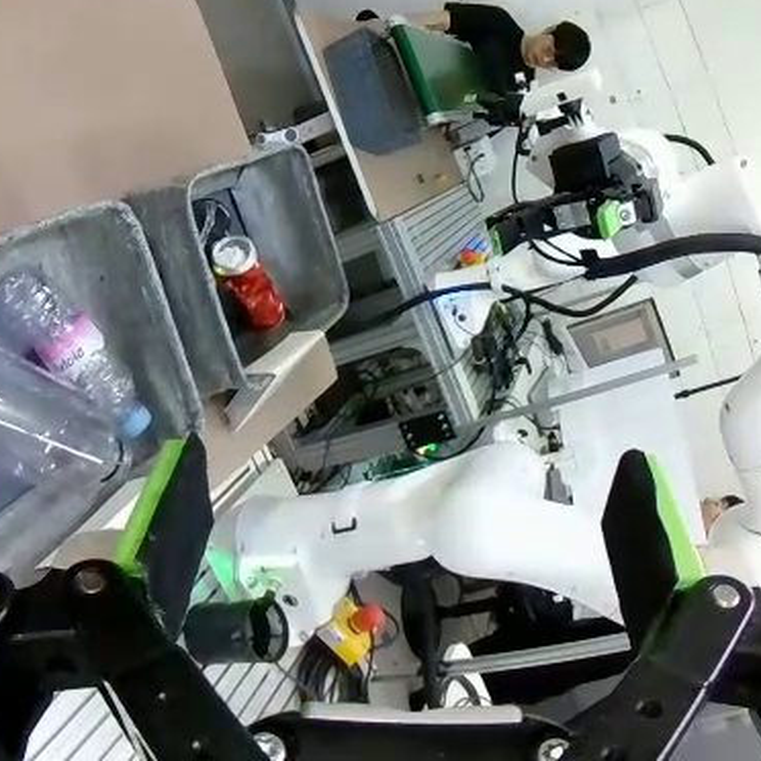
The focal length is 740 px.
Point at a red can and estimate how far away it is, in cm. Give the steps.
Position in the image: (236, 269)
Endpoints: (224, 238), (271, 329)
Apparent span = sqrt((271 - 224)**2 + (329 - 238)**2) = 102 px
Real span ~ 11.9 cm
Depth = focal length * real span / apparent span = 740 * 11.9 / 102 = 86.3 cm
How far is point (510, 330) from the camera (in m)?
2.217
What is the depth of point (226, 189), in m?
0.921
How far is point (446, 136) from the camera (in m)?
2.485
